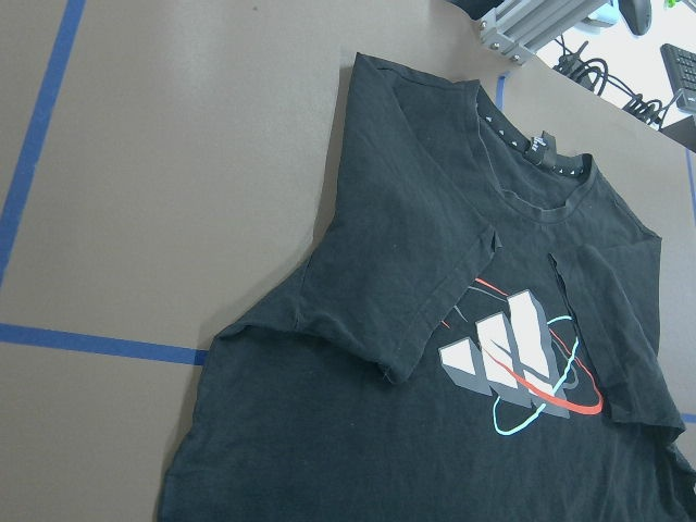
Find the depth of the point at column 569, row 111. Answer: 624 millimeters
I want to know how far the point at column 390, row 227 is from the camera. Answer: 428 millimeters
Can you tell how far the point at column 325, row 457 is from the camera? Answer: 353 millimeters
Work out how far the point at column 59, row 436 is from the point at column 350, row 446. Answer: 186 millimeters
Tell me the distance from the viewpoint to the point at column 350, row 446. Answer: 365 millimeters
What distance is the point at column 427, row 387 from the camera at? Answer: 412 millimeters
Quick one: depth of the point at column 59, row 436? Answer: 279 millimeters
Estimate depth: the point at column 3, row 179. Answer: 295 millimeters
